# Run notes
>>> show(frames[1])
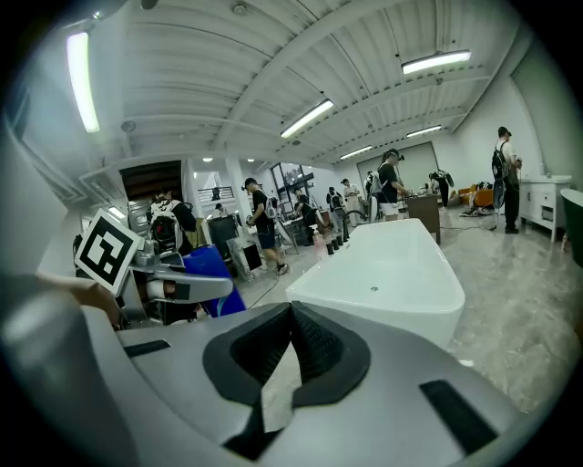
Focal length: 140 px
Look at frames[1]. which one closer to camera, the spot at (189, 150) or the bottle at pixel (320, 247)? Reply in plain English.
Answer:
From the camera's viewpoint, the closer of the spot at (189, 150) and the bottle at pixel (320, 247) is the bottle at pixel (320, 247).
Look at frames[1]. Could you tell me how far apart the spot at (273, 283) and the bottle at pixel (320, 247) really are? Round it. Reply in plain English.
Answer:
The 3D distance between the spot at (273, 283) and the bottle at pixel (320, 247) comes to 5 feet.
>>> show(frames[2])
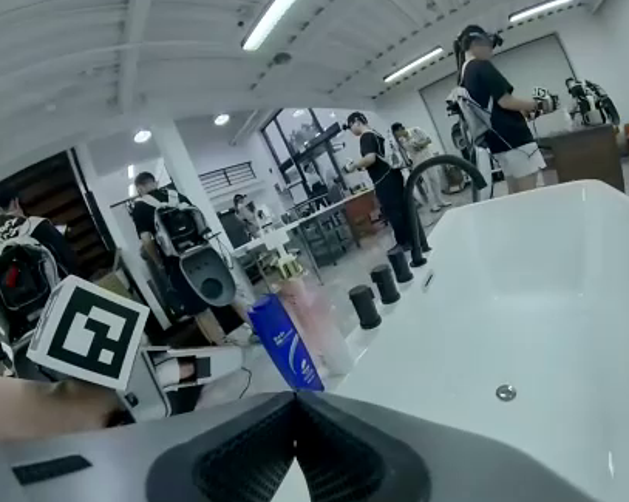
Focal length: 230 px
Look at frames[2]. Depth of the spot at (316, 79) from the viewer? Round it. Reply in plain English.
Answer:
The spot at (316, 79) has a depth from the camera of 12 feet.
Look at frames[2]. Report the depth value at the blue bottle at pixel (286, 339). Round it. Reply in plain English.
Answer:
The camera is separated from the blue bottle at pixel (286, 339) by 1 foot.
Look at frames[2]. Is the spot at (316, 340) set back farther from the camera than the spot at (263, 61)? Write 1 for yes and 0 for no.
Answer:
0
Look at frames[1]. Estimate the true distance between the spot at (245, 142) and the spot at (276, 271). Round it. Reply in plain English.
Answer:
The vector from the spot at (245, 142) to the spot at (276, 271) has a length of 10 feet.
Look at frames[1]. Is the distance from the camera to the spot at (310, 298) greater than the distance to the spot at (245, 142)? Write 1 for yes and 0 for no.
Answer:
0
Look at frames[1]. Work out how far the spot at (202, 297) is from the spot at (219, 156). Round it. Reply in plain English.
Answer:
The estimated distance from the spot at (219, 156) to the spot at (202, 297) is 11 feet.
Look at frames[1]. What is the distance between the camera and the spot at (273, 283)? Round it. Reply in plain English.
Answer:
The image puts the spot at (273, 283) at a depth of 7 feet.
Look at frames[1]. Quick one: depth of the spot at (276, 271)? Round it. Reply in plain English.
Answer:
The estimated depth of the spot at (276, 271) from the camera is 8 feet.
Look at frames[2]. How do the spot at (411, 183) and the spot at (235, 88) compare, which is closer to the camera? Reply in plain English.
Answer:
Between the spot at (411, 183) and the spot at (235, 88), the one that comes first in depth is the spot at (411, 183).
